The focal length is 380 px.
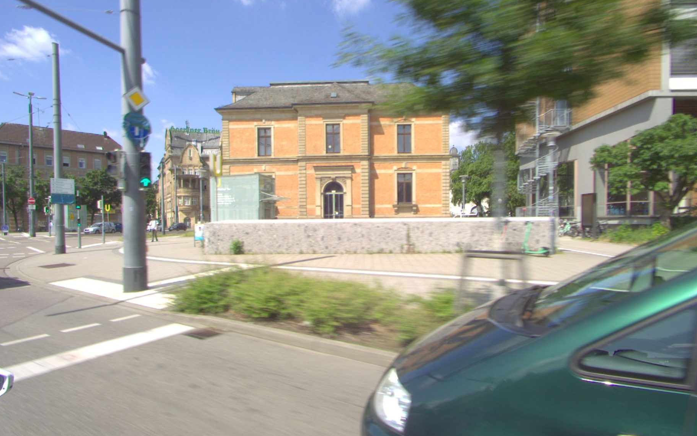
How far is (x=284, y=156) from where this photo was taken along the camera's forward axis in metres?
33.3

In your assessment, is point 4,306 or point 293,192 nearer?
point 4,306

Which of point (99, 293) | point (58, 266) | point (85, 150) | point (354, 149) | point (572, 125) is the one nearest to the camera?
point (572, 125)

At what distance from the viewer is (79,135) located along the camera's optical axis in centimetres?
7896

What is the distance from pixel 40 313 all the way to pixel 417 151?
29477 millimetres

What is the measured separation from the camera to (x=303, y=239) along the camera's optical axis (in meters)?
15.6

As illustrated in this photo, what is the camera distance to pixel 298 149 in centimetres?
3333

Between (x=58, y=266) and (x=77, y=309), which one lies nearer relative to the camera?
(x=77, y=309)

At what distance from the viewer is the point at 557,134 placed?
13.4 meters

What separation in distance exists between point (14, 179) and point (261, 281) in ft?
249

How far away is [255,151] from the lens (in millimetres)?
33523

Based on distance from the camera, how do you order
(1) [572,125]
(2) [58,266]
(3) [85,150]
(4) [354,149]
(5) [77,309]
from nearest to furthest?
(1) [572,125] < (5) [77,309] < (2) [58,266] < (4) [354,149] < (3) [85,150]

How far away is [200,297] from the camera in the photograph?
21.1 ft

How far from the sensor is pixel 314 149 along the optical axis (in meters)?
32.5

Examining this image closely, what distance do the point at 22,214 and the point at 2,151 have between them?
11.5 m

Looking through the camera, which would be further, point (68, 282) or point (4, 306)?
point (68, 282)

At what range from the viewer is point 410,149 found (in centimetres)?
3806

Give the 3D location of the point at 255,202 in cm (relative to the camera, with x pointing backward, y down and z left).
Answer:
(-2413, -98, 600)

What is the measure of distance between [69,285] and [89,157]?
83.0 meters

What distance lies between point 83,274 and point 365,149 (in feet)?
78.6

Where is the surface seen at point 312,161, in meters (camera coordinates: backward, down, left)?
(-32.45, -4.66, 3.11)

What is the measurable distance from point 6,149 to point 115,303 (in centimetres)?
8541

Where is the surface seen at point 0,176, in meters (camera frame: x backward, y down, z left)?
(-60.52, -6.37, 56.20)
